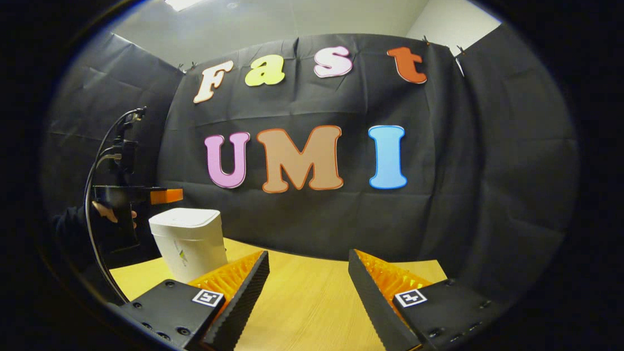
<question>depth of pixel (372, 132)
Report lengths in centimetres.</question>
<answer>72.8 centimetres.</answer>
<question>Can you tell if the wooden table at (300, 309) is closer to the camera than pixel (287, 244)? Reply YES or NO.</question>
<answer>YES.</answer>
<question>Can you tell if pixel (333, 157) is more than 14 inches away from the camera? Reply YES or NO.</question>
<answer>YES.</answer>
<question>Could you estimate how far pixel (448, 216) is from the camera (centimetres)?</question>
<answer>62.7 centimetres.</answer>
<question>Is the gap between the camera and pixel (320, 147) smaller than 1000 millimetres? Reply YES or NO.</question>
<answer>YES.</answer>
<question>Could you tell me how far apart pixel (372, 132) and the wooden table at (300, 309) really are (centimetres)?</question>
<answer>77.0 centimetres.</answer>
